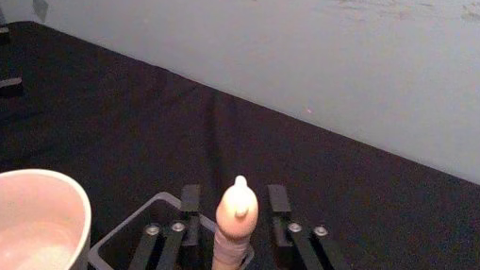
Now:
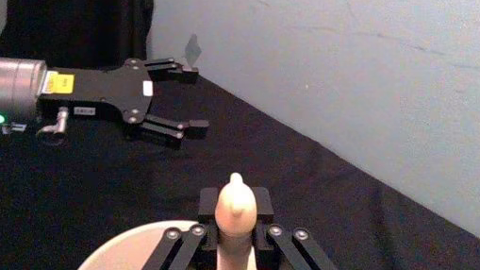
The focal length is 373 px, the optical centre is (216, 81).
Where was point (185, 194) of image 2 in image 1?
[39, 146]
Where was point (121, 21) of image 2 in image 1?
out of view
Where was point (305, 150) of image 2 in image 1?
[154, 80]
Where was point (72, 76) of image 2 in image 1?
out of view
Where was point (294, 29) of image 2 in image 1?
out of view
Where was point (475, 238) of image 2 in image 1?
[286, 117]
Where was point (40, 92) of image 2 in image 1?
out of view
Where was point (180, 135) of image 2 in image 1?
out of view
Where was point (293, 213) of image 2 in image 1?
[138, 138]
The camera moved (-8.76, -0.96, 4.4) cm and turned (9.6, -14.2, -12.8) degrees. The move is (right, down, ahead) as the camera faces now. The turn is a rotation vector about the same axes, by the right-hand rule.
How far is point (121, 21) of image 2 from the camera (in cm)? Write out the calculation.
Same point in image 1: out of view, so can't triangulate
Depth ~ 94.4 cm
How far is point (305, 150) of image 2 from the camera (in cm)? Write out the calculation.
Same point in image 1: (154, 80)
Lens distortion: small
Without the rotation = (154, 80) rotated by (-9.6, 14.2, 12.8) degrees = (241, 139)
Shift in x = 241 - 305 = -64 px
Pixels from centre = 241 - 216 = 25 px
Depth = (focal length * move right - pixels from centre * move ahead) / shift = (373 * (-8.76) - 25 * 4.4) / (-64) = (-3267.48 - 110) / (-64) = -3377.48 / (-64) = 52.8 cm
